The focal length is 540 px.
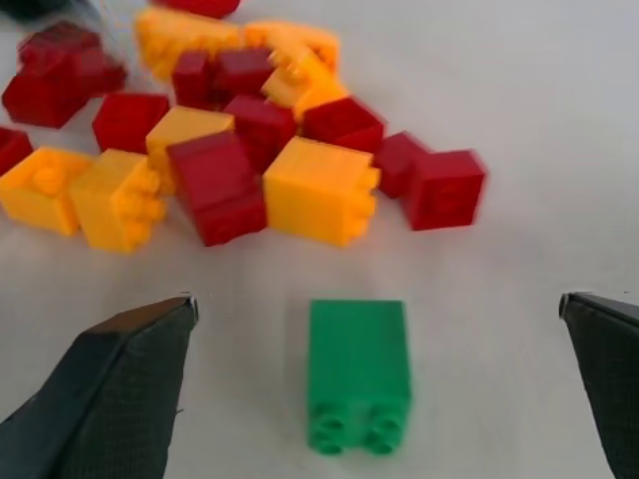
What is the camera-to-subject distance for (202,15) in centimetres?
38.9

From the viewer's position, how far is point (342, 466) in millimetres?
166

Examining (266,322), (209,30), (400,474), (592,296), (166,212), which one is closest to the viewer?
(592,296)

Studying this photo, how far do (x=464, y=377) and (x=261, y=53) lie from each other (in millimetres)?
207

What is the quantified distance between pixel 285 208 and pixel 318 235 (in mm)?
18

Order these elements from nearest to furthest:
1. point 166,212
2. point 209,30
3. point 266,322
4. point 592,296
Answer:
point 592,296 < point 266,322 < point 166,212 < point 209,30

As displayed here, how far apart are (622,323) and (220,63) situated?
26.1 cm

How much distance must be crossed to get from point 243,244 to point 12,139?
119 millimetres

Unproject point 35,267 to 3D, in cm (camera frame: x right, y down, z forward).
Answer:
(-11.6, 1.2, 22.8)

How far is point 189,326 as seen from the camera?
99 mm

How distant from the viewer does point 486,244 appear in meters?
0.239

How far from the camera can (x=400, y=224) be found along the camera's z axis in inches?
9.84

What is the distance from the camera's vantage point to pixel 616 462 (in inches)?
3.07

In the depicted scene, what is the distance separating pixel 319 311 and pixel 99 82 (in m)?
0.217

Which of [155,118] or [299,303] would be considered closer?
[299,303]

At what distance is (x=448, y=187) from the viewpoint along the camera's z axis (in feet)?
0.767

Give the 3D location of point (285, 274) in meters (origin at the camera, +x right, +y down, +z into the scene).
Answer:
(-0.014, 0.015, 0.226)

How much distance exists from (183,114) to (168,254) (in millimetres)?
69

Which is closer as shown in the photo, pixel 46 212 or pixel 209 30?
pixel 46 212

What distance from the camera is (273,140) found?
0.260m

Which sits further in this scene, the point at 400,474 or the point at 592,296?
the point at 400,474

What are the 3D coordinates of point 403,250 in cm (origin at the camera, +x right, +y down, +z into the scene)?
(3.7, 0.5, 23.7)

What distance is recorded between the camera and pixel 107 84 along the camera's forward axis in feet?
1.049
